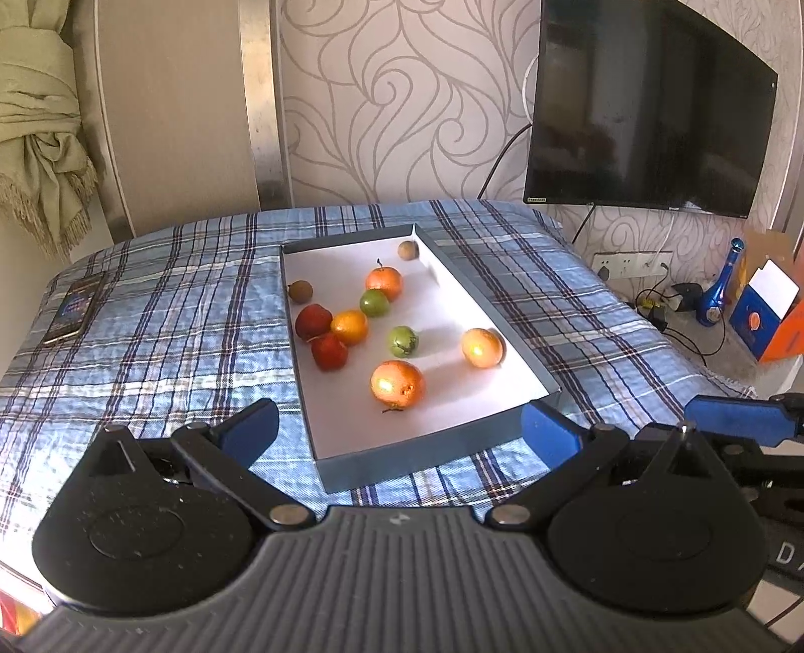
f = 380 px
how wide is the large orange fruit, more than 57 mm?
No

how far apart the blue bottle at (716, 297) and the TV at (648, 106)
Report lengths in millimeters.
681 mm

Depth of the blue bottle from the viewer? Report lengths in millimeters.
875 mm

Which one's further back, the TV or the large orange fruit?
The TV

